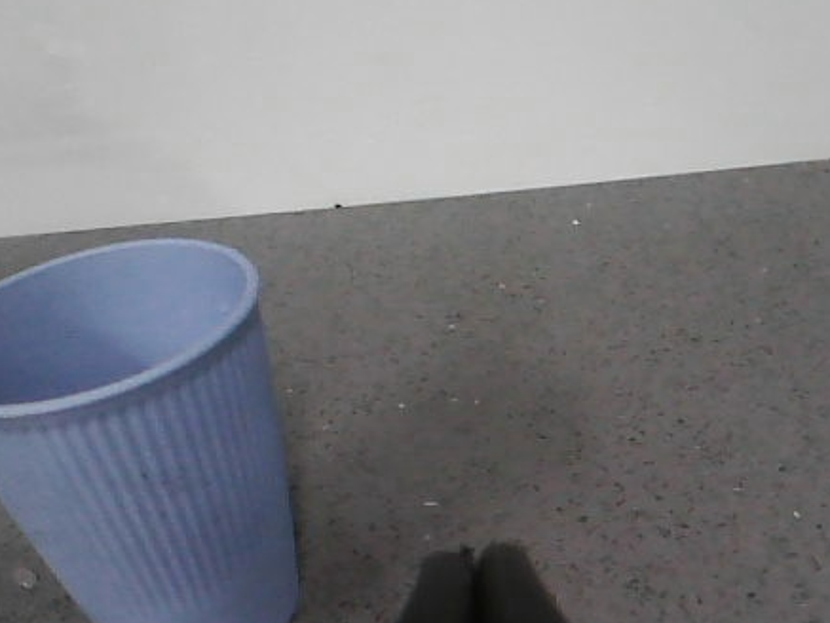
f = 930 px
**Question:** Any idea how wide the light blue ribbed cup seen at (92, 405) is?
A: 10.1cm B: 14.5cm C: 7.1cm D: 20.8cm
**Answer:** C

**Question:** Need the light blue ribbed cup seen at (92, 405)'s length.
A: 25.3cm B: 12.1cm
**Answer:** B

